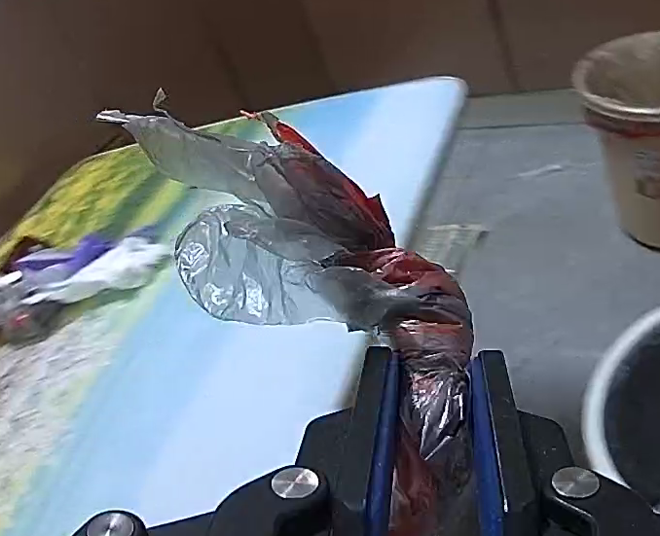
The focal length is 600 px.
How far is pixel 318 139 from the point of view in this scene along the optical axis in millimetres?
535

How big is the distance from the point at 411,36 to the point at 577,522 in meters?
1.306

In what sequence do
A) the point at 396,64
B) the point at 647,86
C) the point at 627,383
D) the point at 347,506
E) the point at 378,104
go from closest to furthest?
the point at 347,506 < the point at 627,383 < the point at 378,104 < the point at 647,86 < the point at 396,64

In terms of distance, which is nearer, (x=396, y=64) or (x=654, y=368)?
(x=654, y=368)

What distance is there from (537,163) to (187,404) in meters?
1.000

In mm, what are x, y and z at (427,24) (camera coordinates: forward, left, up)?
(1208, -200, 522)

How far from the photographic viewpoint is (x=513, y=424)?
9.1cm

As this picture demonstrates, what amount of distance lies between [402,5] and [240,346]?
1053 millimetres

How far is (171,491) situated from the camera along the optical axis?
0.299 m

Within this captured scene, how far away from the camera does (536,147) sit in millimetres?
1207

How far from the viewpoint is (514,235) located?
1.035 meters

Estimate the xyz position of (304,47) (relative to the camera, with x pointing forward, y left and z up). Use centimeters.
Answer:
(133.7, 7.1, 50.9)

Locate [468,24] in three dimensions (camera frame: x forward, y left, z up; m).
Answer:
(1.161, -0.280, 0.508)

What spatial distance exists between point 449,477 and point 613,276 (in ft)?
2.825

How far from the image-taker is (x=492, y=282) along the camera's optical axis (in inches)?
38.42

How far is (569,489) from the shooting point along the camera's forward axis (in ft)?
0.243

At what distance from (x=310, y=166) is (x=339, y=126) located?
1.373 feet

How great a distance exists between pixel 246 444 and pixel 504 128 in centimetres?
117.3

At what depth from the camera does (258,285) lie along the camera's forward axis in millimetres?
140

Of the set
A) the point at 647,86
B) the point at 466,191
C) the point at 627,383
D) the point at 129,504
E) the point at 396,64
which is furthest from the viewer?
the point at 396,64

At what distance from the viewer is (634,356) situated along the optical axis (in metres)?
0.469

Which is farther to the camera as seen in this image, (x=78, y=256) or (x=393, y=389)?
(x=78, y=256)

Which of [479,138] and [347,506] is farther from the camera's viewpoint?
[479,138]
